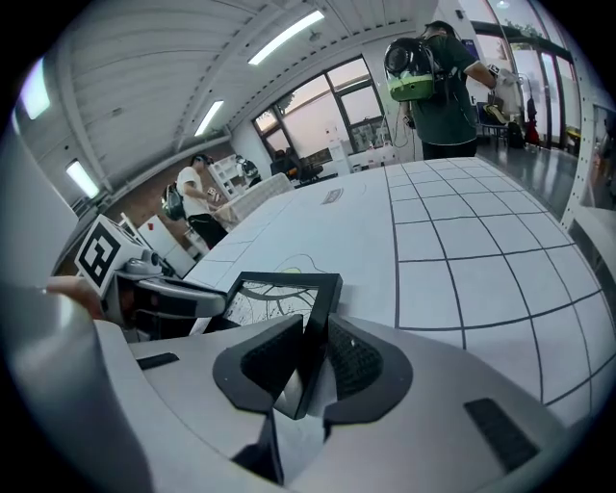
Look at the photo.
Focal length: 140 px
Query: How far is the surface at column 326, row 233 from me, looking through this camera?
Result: Roughly 0.245 metres
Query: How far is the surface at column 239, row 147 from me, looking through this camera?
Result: Roughly 4.174 metres
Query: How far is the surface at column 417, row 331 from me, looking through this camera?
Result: Roughly 0.090 metres
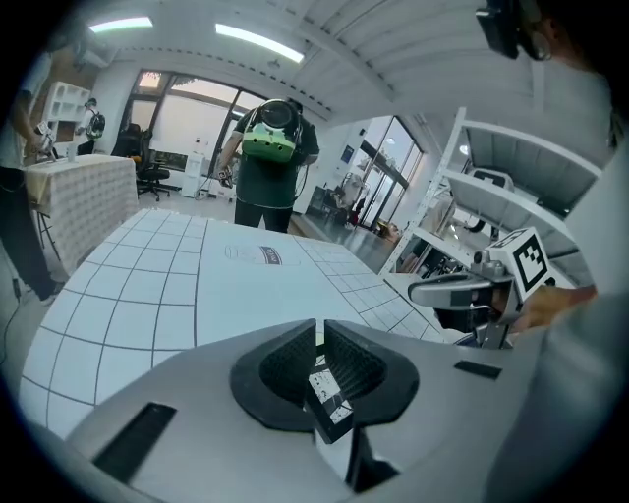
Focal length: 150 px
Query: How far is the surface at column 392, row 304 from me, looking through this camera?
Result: Roughly 0.420 metres
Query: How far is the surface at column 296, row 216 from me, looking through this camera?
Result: Roughly 3.408 metres
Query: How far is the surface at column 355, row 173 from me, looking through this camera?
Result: Roughly 4.416 metres
